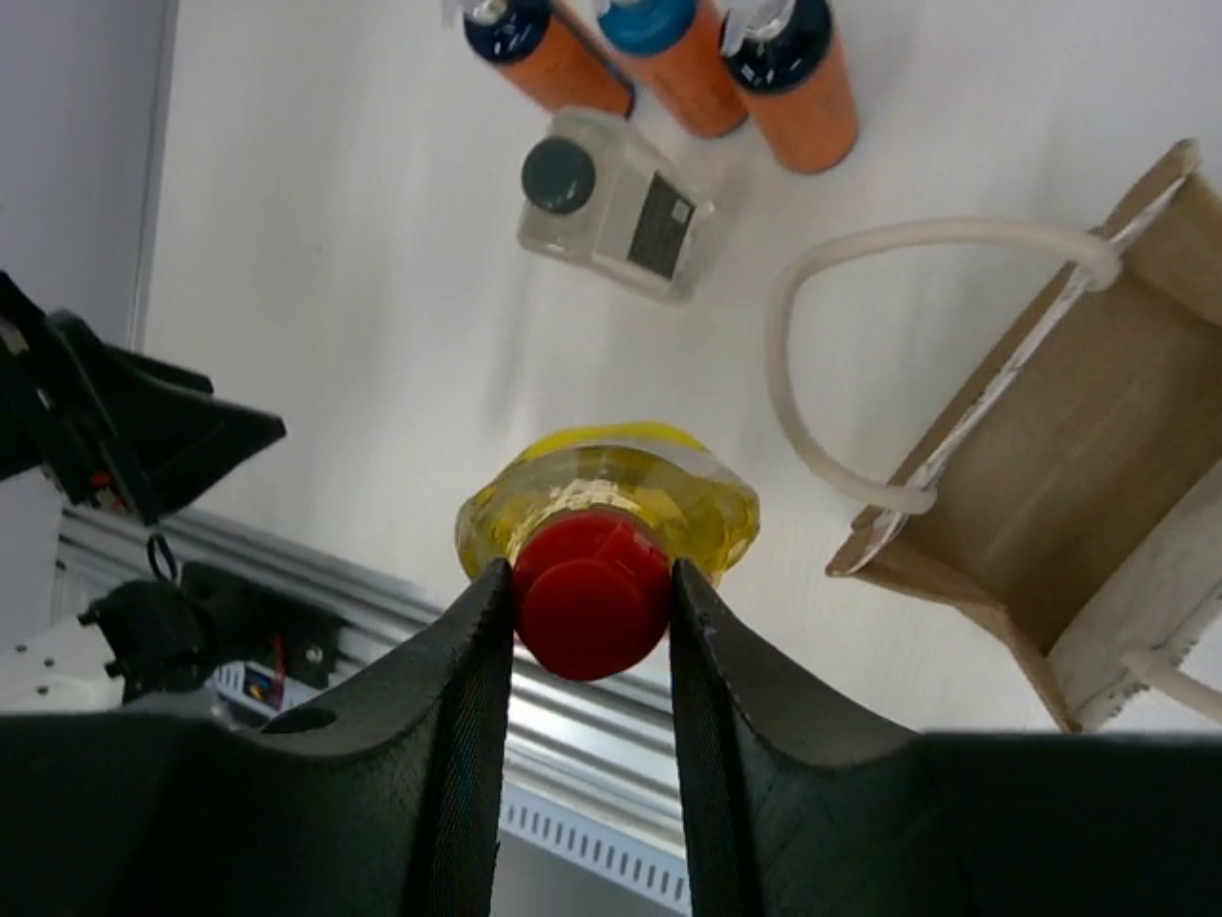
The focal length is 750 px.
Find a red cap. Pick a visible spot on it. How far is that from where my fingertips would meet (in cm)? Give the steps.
Where the fingertips would meet: at (592, 566), depth ≈ 14.9 cm
Red cap: at (592, 574), depth ≈ 12.4 cm
Forward = object depth - fingertip depth = 12.4 - 14.9 = -2.5 cm
Right of the fingertips ≈ 0.1 cm
Down from the fingertips ≈ -0.2 cm
Straight-line distance = sqrt(forward^2 + right^2 + down^2) = sqrt((-2.5)^2 + 0.1^2 + (-0.2)^2) = 2.5 cm
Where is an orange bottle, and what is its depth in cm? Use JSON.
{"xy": [783, 48], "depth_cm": 35.0}
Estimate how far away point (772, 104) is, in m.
0.38
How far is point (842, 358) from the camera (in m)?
0.48
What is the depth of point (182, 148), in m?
0.72
